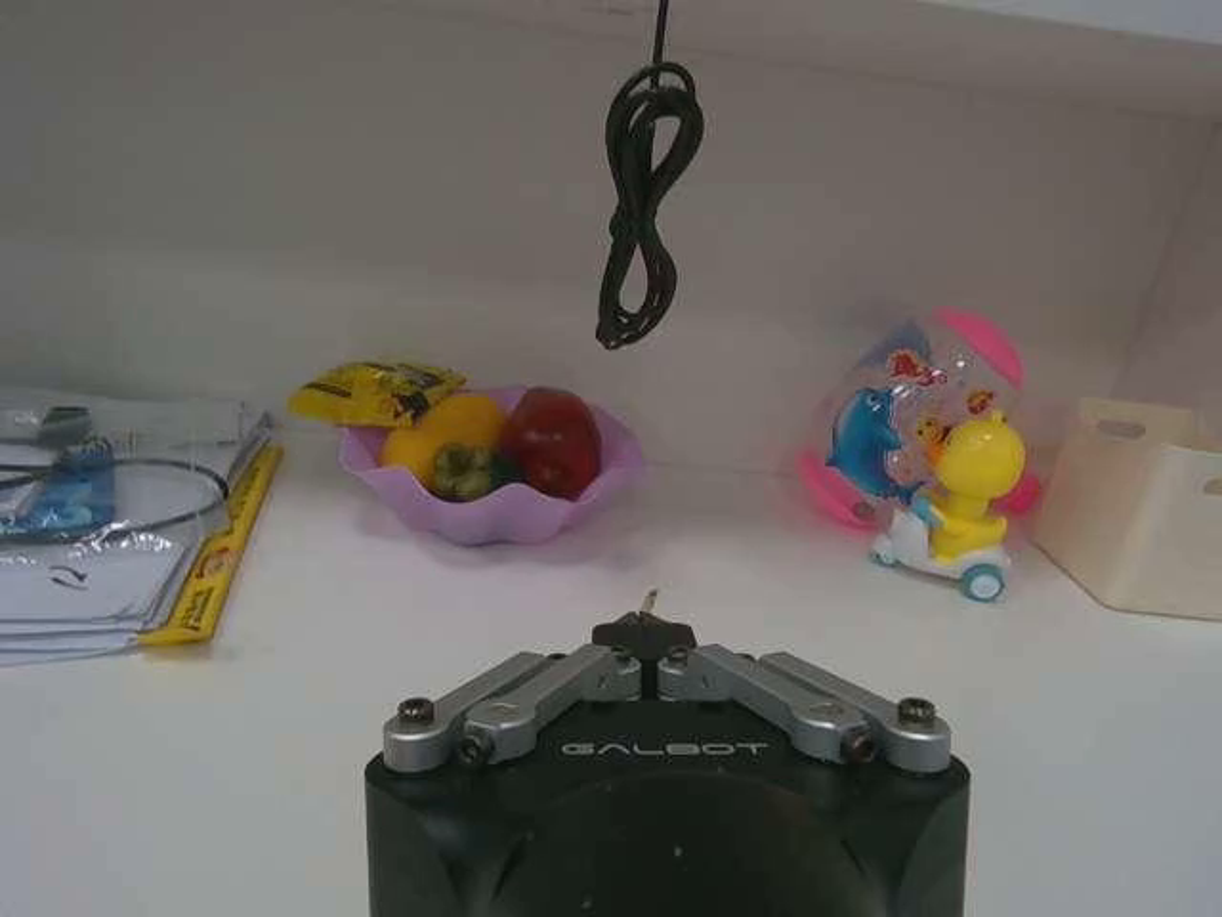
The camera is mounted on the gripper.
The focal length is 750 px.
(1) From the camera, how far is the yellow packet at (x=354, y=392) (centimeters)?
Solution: Around 52.6 cm.
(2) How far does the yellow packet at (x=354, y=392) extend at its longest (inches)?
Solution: It measures roughly 4.2 in.
